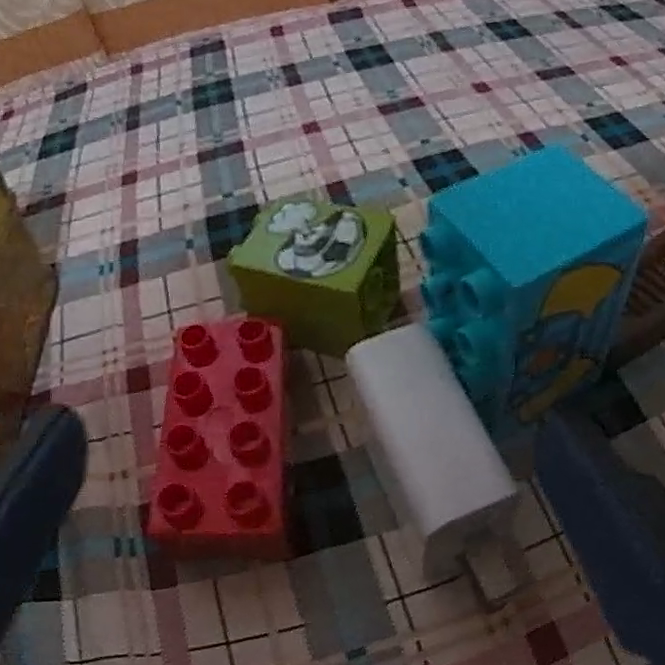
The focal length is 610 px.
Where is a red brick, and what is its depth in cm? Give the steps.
Location: (227, 441)
Endpoints: (160, 432), (286, 433)
Span in pixels = √((286 - 160)² + (433 - 432)²) = 126 px
Real span ≈ 3.0 cm
Depth = focal length × real span / span in pixels = 610 × 3.0 / 126 = 14.5 cm
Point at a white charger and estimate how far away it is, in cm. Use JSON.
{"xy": [432, 461], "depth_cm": 11.2}
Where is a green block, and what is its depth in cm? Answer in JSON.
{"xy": [317, 276], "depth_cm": 16.0}
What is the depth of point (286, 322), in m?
0.174
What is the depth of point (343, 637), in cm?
11.8
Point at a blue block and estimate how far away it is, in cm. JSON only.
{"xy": [537, 281], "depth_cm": 10.9}
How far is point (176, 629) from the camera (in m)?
0.123
